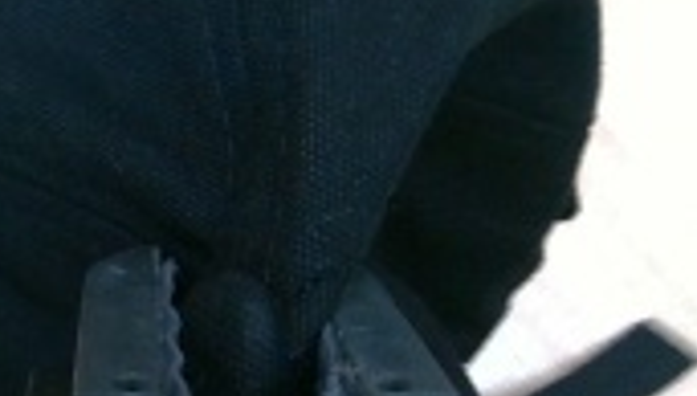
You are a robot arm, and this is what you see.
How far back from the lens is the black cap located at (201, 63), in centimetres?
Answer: Close to 10.5cm.
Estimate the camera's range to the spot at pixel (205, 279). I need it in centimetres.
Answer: The spot at pixel (205, 279) sits about 9.7cm away.
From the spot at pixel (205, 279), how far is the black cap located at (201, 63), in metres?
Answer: About 0.026m apart.
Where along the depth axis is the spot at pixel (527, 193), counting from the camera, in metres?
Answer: Its depth is about 0.174m.
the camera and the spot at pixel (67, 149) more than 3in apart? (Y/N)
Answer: Y
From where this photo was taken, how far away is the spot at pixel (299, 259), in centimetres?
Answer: I'd estimate 9.3cm.
